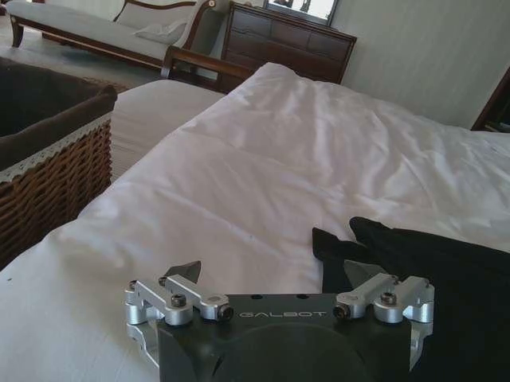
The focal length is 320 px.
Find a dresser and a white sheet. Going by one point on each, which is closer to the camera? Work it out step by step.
Dresser: pixel (263, 36), depth ~ 281.3 cm
White sheet: pixel (292, 154), depth ~ 59.1 cm
Comparison: 59.1 < 281.3
Answer: white sheet
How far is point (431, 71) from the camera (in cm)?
317.3
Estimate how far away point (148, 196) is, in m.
0.308
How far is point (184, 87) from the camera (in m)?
1.480
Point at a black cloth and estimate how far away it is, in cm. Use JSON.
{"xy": [468, 274], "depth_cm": 35.3}
